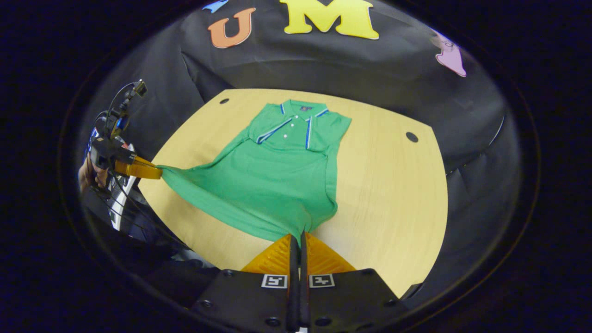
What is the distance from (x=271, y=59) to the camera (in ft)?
1.54

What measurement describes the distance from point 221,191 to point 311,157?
0.821 feet

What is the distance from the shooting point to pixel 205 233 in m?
0.28

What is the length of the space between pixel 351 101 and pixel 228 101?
23.24 inches

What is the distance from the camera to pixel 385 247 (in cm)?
23.4

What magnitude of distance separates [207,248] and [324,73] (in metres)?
0.77

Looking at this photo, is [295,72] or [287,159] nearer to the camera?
[287,159]

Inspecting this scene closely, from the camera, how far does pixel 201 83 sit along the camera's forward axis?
646mm

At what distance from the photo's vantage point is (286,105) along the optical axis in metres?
0.52

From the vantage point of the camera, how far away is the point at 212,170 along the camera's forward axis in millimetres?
378

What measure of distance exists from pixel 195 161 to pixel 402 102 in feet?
2.68

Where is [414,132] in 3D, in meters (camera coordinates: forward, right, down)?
(0.416, 0.446, -0.162)

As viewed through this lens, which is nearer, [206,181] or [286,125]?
[206,181]

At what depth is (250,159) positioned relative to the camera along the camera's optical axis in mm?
389

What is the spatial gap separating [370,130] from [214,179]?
505mm

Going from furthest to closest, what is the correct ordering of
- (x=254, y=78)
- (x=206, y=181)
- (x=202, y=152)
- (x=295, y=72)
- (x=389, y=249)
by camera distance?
(x=254, y=78) > (x=295, y=72) > (x=202, y=152) > (x=206, y=181) > (x=389, y=249)

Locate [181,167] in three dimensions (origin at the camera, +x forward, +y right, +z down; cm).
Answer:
(40.2, -40.1, -1.3)

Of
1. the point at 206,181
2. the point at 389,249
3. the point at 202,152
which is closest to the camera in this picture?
the point at 389,249

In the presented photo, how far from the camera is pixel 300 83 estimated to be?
0.57m

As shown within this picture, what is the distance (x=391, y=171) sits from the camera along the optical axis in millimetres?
337

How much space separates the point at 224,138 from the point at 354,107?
503mm

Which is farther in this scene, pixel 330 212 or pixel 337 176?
pixel 337 176

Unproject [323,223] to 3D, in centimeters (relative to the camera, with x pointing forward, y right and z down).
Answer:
(28.6, 5.6, 12.4)
